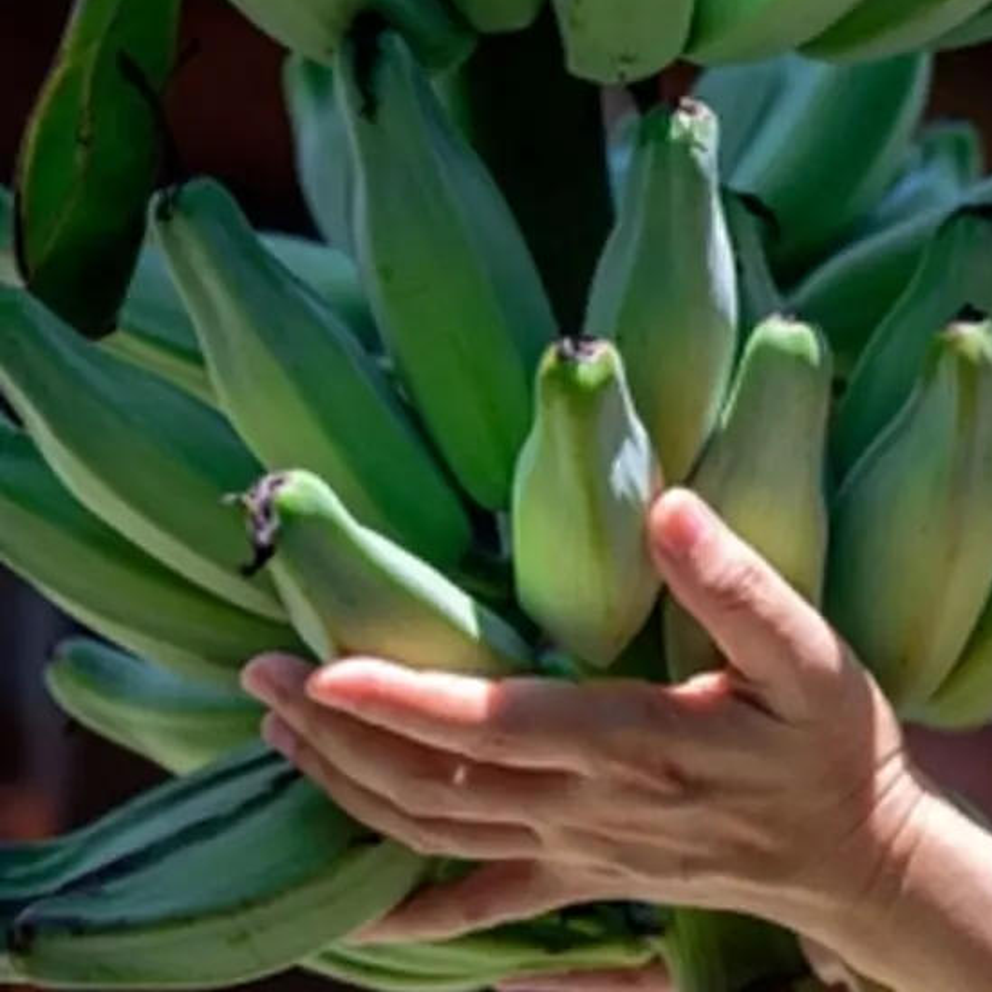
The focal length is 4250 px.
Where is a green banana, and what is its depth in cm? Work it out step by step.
Pixel: (441, 268)
Edges: (373, 29), (506, 503)
Apparent size = sqrt((506 - 373)^2 + (503 - 29)^2) = 492 px
Actual size: about 13.5 cm
Depth = focal length * actual size / apparent size = 4250 * 13.5 / 492 = 116.6 cm
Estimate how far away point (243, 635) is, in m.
1.20
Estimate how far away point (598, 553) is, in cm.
110.7
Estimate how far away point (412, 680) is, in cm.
109.1
